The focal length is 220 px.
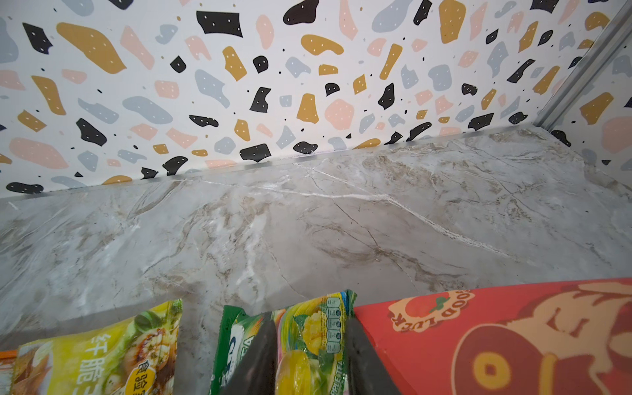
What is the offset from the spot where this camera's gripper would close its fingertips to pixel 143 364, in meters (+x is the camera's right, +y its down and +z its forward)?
(-0.153, 0.082, 0.107)

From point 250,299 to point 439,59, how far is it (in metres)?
0.47

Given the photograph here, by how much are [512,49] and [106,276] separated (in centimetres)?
72.3

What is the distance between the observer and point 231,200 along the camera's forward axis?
1.207 ft

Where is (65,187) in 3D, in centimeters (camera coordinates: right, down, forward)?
(-44.6, -3.6, 40.0)

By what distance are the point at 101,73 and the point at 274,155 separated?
266 millimetres

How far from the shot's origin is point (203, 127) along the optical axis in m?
0.38

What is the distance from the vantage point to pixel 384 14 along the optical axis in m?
0.32

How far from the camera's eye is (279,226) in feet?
1.10

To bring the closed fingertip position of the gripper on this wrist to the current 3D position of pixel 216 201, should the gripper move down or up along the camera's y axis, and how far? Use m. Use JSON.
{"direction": "up", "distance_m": 0.061}

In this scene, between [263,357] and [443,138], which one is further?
[443,138]

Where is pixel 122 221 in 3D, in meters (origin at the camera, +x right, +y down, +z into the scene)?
(-0.294, 0.019, 0.344)

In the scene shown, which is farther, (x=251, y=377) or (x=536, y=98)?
(x=536, y=98)

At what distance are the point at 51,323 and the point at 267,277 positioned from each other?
0.25 meters

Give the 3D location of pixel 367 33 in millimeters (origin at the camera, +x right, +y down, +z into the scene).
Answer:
(83, -245, 333)

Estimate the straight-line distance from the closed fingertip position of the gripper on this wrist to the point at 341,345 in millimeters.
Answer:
40

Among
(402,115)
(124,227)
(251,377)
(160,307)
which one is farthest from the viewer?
(402,115)

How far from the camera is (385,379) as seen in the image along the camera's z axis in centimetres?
6.3

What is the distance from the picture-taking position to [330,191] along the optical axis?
378 mm

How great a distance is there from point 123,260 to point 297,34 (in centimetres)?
38.3

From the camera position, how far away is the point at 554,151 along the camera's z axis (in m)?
0.44

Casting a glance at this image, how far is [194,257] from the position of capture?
12.05 inches

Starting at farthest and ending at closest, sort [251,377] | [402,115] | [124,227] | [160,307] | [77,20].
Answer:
[402,115] → [124,227] → [77,20] → [160,307] → [251,377]

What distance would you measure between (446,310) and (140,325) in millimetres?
267

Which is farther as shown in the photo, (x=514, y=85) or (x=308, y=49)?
(x=514, y=85)

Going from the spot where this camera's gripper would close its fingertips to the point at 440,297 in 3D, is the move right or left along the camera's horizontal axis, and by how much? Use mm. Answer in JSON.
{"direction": "right", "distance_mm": 90}

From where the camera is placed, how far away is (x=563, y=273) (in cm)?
28.9
